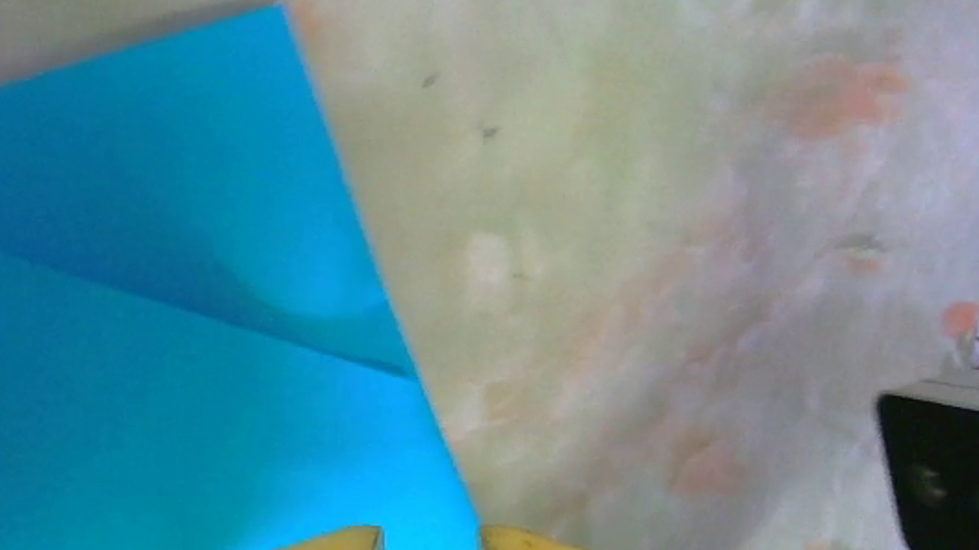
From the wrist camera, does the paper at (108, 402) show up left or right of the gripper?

left

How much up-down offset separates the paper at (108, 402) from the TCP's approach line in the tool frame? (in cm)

1.7 centimeters up

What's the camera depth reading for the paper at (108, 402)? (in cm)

8.8 centimeters

